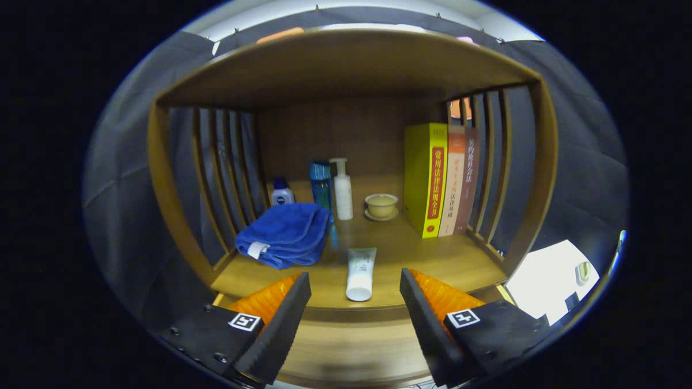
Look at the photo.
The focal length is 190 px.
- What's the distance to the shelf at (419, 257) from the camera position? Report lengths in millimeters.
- 312 millimeters
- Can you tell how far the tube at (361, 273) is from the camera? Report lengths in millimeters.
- 244 millimeters
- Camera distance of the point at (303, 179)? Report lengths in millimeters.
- 501 millimeters
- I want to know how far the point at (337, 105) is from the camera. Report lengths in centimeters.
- 42.3 centimeters
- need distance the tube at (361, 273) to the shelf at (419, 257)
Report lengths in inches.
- 5.3 inches
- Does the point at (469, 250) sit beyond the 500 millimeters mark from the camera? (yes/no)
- no
